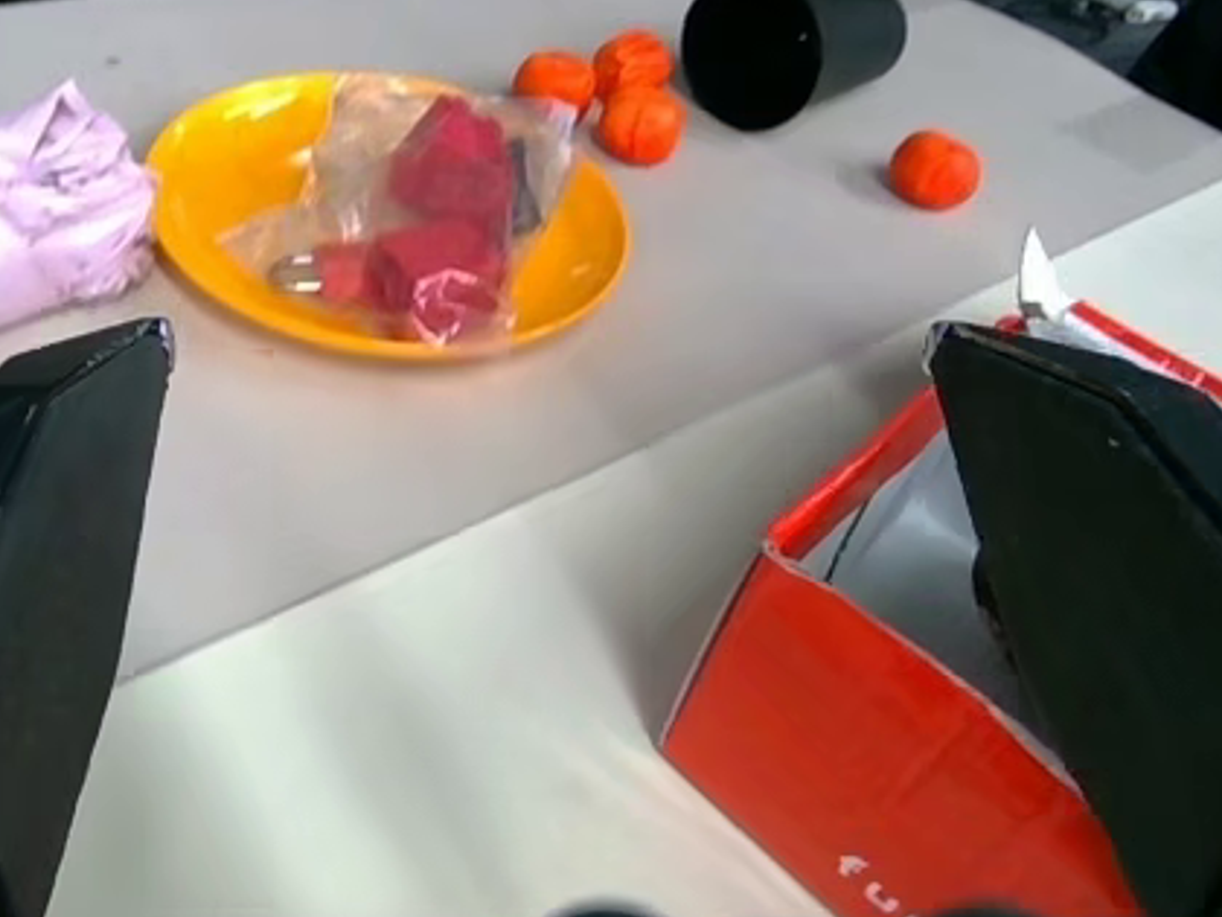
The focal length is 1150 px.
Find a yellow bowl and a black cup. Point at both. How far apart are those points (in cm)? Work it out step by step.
Yellow bowl: pixel (231, 158), depth ~ 47.4 cm
Black cup: pixel (772, 42), depth ~ 59.7 cm
Gap across the image ~ 26.9 cm
Depth gap = 59.7 - 47.4 = 12.3 cm
Distance = sqrt(gap across the image**2 + depth gap**2) = sqrt(26.9**2 + 12.3**2) = 29.6 cm
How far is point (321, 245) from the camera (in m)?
0.429
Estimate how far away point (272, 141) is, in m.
0.490
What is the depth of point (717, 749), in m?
0.283
